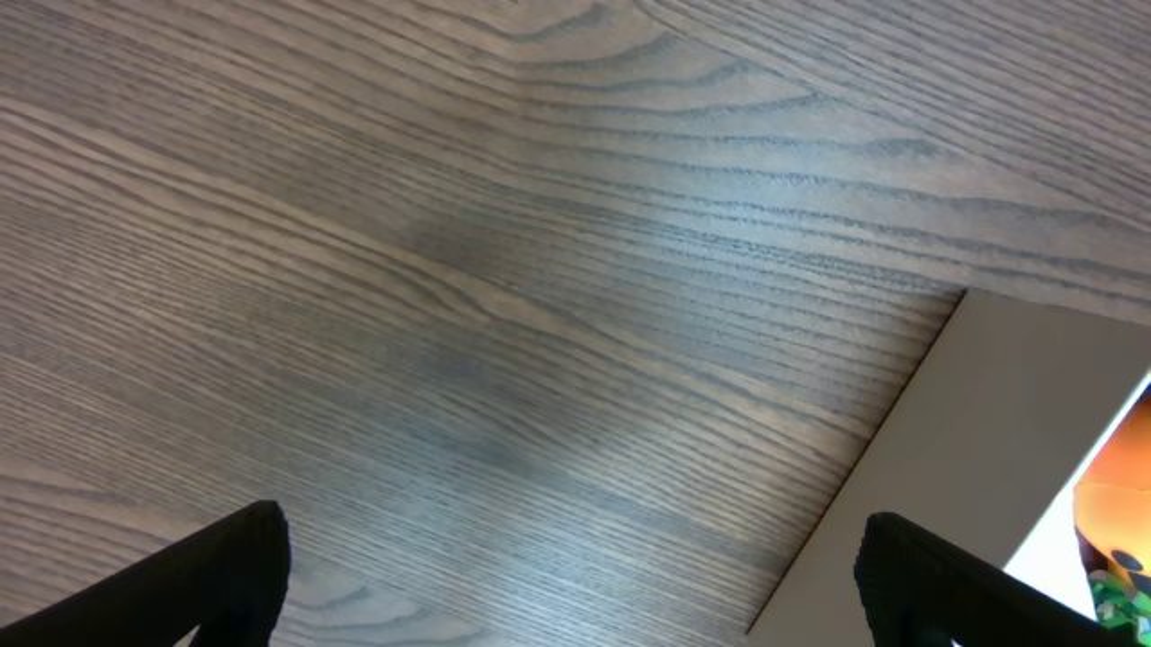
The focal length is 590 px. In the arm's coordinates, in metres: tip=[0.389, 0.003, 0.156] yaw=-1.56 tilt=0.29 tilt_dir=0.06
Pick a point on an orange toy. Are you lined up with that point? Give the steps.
Orange toy: pixel (1112, 487)
Where the gripper would land: (580, 340)
Offset right in the picture: about 0.193 m
Offset up in the picture: about -0.040 m
Picture right, in the arm's axes = (cos(yaw), sin(yaw)) = (cos(-1.56), sin(-1.56)) = (0.011, -1.000)
Picture up, in the arm's axes = (-sin(yaw), cos(yaw)) = (1.000, 0.011)
Move = offset right * picture right + offset up * picture up = 0.193 * (0.011, -1.000) + (-0.040) * (1.000, 0.011) = (-0.038, -0.193) m
Goal = tip + move = (0.389, 0.003) + (-0.038, -0.193) = (0.351, -0.190) m
Length of the move = sqrt((-0.038)^2 + (-0.193)^2) = 0.197 m
Lined up (within 0.02 m)? 0.197 >= 0.02, so no
